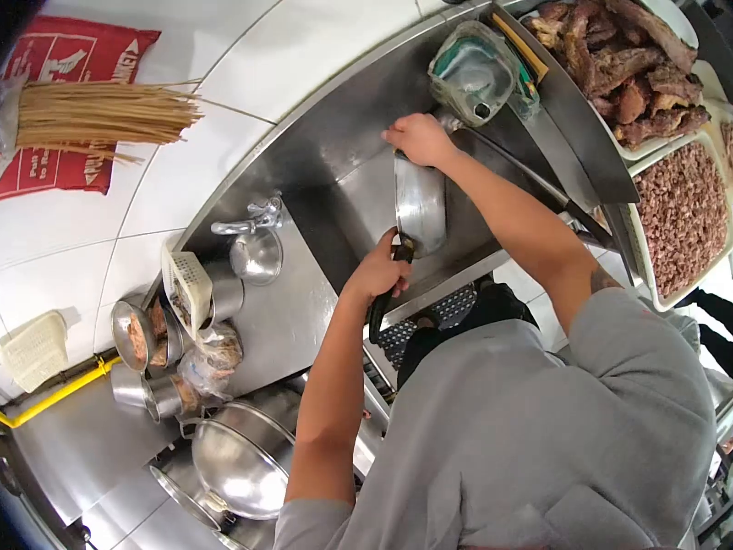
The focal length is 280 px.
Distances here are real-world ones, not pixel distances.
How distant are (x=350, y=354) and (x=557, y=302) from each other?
275 mm

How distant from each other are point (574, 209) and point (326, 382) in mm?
494

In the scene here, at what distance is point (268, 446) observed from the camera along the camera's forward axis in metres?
0.726

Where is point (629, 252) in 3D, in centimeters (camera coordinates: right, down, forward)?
(51.1, -4.7, 37.3)

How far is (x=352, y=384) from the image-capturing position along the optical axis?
14.01 inches

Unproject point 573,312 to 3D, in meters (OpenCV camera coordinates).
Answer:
(0.224, 0.040, 0.246)

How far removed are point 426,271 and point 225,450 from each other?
2.435 feet

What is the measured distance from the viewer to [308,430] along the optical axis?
30.3 centimetres

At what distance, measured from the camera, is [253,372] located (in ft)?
2.405

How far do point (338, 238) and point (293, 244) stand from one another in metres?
0.132

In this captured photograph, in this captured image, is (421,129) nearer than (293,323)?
Yes

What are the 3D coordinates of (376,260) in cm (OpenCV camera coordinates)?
(1.5, -2.2, 43.6)

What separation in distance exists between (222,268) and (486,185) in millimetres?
661

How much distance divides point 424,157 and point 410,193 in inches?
2.50

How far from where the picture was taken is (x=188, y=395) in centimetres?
74.3

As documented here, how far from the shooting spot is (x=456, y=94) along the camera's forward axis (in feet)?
1.213

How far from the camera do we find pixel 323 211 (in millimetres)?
673

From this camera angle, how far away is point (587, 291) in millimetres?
235

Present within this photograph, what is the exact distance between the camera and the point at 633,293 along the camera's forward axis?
0.607ft
